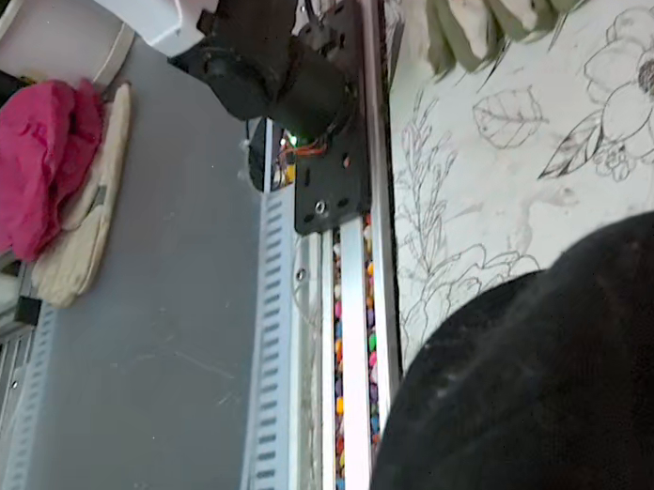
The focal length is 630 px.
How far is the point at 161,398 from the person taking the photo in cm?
57.2

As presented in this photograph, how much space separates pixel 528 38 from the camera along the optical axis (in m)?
0.406

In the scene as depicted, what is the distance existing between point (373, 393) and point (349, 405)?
0.064ft

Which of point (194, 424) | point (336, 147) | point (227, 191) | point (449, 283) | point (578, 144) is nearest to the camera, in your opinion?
point (578, 144)

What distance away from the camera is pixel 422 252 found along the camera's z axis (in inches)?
16.72

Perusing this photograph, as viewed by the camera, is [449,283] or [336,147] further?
[336,147]

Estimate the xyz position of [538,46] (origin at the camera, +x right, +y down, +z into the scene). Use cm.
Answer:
(14.2, -12.4, 40.5)

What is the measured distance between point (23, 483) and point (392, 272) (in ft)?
1.571

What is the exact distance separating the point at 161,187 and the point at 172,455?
26.6 centimetres

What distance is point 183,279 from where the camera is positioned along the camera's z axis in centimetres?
60.4

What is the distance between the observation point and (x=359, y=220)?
47.4cm

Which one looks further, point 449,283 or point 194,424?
point 194,424

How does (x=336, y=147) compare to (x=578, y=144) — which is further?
(x=336, y=147)

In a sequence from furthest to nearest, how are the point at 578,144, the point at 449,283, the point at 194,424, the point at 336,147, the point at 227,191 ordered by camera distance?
the point at 227,191 → the point at 194,424 → the point at 336,147 → the point at 449,283 → the point at 578,144

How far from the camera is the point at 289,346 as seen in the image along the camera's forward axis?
1.577 feet

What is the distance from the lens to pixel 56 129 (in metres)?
0.727

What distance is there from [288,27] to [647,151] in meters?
0.249

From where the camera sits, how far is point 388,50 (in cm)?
51.1

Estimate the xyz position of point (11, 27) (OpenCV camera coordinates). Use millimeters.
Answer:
(-361, -236, 751)

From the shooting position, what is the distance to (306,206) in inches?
19.74

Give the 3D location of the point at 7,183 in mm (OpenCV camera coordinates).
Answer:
(-369, -69, 770)

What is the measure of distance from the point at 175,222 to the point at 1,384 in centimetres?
33.8

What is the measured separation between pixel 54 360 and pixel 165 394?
221mm
